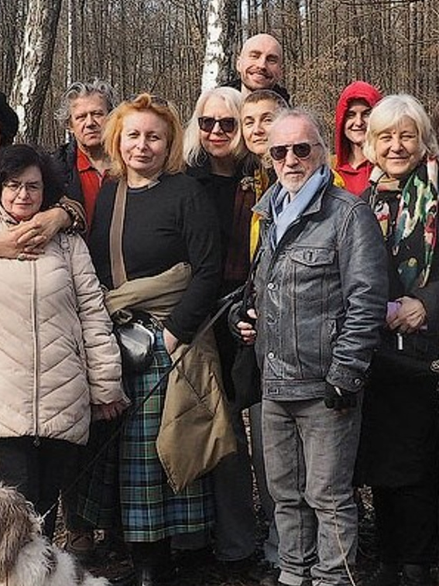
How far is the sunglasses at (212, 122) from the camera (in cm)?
382.0
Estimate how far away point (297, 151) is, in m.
3.31
